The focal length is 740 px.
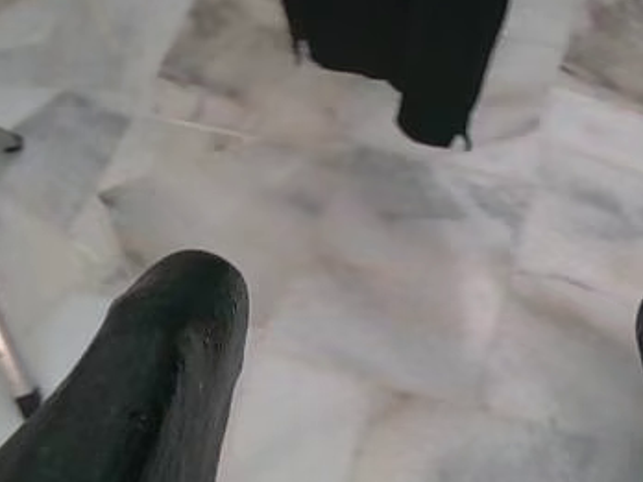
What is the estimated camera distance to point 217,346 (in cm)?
9.0

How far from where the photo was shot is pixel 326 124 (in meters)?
1.081

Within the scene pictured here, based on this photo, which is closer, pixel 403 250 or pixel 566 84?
pixel 403 250

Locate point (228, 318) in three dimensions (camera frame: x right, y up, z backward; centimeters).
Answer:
(-1.2, -1.0, -9.6)

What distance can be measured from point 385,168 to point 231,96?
0.275 meters

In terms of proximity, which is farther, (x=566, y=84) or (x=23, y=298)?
(x=566, y=84)

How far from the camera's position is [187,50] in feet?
3.969

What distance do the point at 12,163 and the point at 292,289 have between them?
0.460m

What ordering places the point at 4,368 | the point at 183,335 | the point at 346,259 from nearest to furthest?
the point at 183,335 → the point at 4,368 → the point at 346,259

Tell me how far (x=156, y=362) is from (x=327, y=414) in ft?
2.491

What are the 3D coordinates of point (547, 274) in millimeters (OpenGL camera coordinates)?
(278, -41, -888)

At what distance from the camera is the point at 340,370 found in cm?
84.0

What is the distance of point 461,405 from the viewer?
31.52 inches

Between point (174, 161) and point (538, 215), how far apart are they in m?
0.503

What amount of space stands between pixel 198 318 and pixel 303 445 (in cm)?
73.8

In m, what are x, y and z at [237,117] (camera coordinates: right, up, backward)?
(-0.119, 0.179, -1.103)

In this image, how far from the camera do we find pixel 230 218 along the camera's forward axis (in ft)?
3.229

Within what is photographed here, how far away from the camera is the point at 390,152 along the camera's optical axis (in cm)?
103.6

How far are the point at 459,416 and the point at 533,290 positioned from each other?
0.187m

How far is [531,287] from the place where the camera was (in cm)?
88.0

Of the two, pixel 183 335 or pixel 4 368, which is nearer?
pixel 183 335

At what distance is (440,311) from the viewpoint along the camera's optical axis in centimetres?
87.3

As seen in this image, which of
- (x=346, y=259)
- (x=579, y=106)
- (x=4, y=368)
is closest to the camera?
(x=4, y=368)
